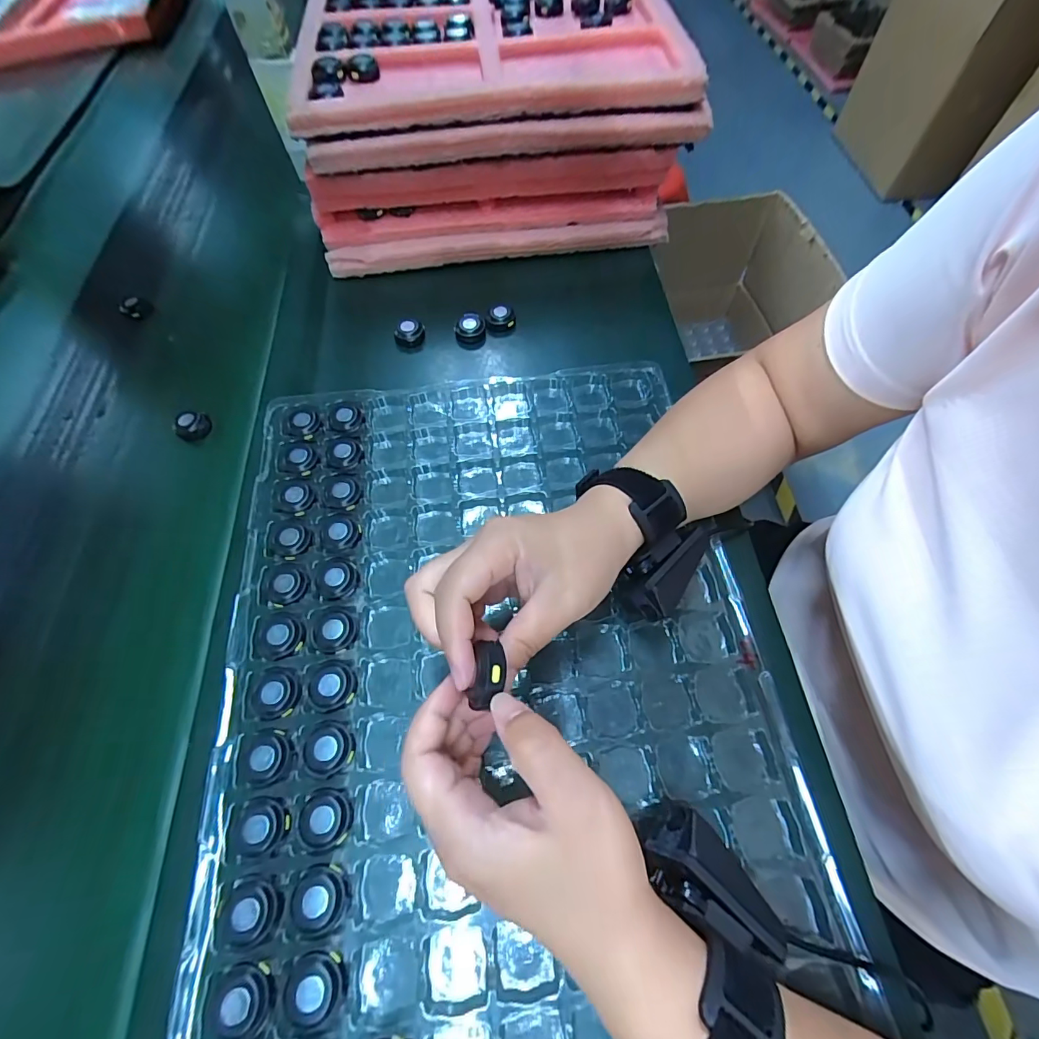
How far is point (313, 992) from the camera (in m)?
0.23
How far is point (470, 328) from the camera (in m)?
0.44
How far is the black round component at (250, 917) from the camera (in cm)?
25.0
